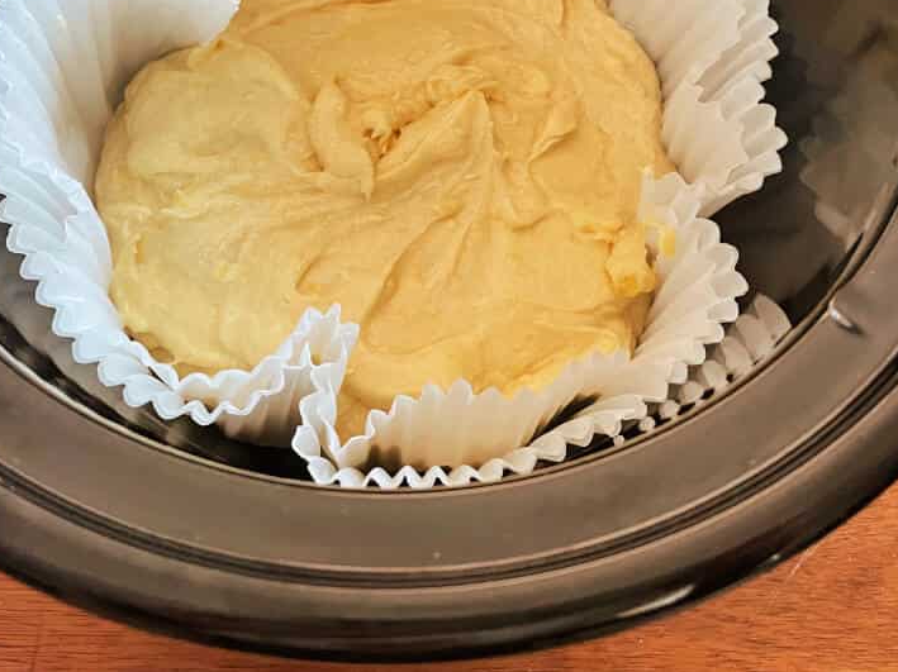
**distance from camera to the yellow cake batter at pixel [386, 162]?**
around 51.8 centimetres

